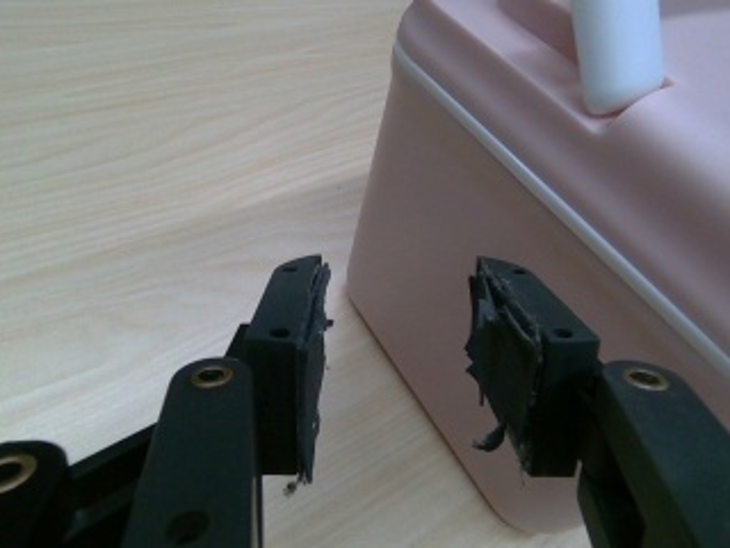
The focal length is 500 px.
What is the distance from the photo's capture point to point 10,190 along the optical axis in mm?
251

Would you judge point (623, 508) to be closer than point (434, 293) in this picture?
Yes

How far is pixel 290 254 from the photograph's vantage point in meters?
0.261

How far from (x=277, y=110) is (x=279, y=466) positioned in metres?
0.295

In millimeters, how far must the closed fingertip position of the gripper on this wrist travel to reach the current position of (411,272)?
88

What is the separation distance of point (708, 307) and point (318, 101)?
11.56 inches

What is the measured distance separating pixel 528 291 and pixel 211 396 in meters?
0.058

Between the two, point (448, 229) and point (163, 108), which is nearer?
point (448, 229)

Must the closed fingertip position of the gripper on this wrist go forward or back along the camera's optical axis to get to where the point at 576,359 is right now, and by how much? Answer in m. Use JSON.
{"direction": "back", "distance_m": 0.037}

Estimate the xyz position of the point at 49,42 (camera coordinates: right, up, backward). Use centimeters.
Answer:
(-21.8, 16.0, -33.6)

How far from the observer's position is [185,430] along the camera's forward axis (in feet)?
0.203

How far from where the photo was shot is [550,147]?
138mm

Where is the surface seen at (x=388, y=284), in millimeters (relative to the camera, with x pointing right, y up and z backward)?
(10, -4, -216)

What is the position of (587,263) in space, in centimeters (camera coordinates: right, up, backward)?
(6.0, 0.3, -13.5)

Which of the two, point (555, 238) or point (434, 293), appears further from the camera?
point (434, 293)

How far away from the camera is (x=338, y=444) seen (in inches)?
8.03

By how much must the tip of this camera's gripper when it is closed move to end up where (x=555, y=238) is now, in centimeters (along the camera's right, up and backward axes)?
(4.6, 1.8, -2.8)

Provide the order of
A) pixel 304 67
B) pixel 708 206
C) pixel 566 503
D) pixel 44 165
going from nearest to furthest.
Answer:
pixel 708 206 → pixel 566 503 → pixel 44 165 → pixel 304 67

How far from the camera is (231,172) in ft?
0.952

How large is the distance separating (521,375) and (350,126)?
28.5cm

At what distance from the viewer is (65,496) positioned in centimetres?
6.0

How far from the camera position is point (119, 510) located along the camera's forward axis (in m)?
0.064

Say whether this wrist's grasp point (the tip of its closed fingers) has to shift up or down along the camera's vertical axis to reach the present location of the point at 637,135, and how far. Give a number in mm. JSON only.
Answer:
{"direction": "up", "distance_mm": 41}

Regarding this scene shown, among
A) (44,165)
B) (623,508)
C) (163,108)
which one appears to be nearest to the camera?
(623,508)

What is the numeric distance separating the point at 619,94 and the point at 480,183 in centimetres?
4.6

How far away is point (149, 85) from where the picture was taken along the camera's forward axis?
32.7cm

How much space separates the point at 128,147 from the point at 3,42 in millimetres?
138
